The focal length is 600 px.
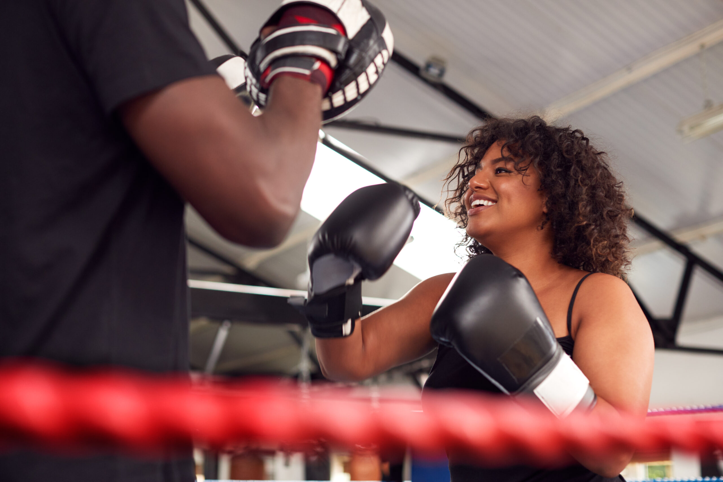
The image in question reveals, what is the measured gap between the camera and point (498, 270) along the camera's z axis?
3.26ft

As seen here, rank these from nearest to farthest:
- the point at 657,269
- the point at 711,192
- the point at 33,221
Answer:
the point at 33,221, the point at 711,192, the point at 657,269

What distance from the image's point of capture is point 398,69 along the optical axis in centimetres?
474

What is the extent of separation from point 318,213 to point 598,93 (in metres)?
3.39

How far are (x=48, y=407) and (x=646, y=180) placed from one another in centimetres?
513

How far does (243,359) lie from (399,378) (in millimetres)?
3255

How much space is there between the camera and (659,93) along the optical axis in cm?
402

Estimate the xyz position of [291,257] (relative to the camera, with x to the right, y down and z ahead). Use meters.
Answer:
(-0.93, 0.23, 7.92)

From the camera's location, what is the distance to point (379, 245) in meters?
0.89

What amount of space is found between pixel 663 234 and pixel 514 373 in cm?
490

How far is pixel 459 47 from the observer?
445 centimetres

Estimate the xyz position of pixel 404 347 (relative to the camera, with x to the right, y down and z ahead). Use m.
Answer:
(0.10, 0.25, 1.39)

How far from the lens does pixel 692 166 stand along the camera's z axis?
4.50 m

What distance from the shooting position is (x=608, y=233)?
1409 millimetres

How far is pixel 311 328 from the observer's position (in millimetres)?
1152

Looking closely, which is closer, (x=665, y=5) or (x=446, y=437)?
(x=446, y=437)

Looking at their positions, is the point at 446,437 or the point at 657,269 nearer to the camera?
the point at 446,437

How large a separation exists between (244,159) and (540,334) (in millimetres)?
603

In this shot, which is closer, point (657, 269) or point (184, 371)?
point (184, 371)

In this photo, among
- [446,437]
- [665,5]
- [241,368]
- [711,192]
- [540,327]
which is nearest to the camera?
[446,437]

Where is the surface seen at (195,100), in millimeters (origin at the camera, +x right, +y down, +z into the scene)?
(-155, -132, 556)

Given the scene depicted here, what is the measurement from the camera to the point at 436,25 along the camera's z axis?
14.2 feet

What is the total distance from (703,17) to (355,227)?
3.55 meters
